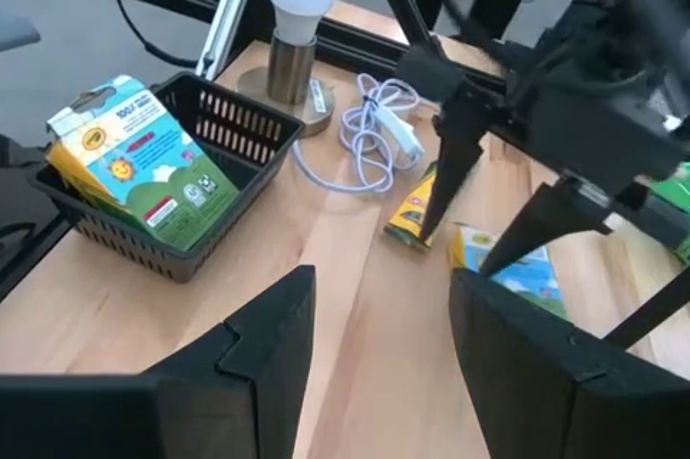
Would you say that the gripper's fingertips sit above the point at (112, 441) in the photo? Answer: Yes
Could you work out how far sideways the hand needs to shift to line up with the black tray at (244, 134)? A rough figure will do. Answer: 0.10 metres to the left
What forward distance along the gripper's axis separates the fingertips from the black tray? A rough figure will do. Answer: Roughly 0.28 metres
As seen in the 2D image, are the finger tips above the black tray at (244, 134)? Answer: No
